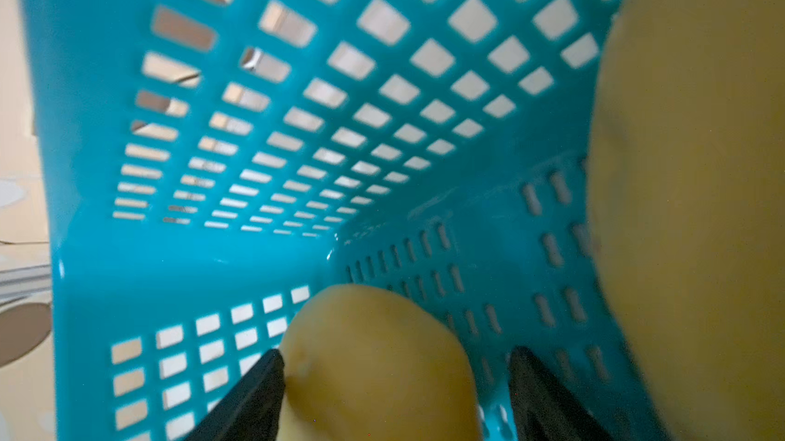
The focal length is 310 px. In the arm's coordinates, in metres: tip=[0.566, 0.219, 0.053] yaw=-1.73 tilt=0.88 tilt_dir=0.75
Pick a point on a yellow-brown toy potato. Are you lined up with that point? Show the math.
Yellow-brown toy potato: pixel (378, 409)
Spot straight below the gripper: (393, 366)
Error right in the image ≈ 0.005 m (as if seen from straight overhead; perspective puts the point's pixel left of the landing spot)
Error up in the image ≈ -0.004 m
Image right, in the arm's axes = (cos(yaw), sin(yaw)) = (cos(-1.73), sin(-1.73)) = (-0.159, -0.987)
Image up, in the arm's axes = (-sin(yaw), cos(yaw)) = (0.987, -0.159)
Move = error right * image right + error up * image up = 0.005 * (-0.159, -0.987) + (-0.004) * (0.987, -0.159) = (-0.005, -0.004) m
New position = tip + move = (0.566, 0.219) + (-0.005, -0.004) = (0.561, 0.215) m
Distance to move = sqrt((-0.005)^2 + (-0.004)^2) = 0.006 m
Lined up (within 0.02 m)? 0.006 < 0.02, so yes
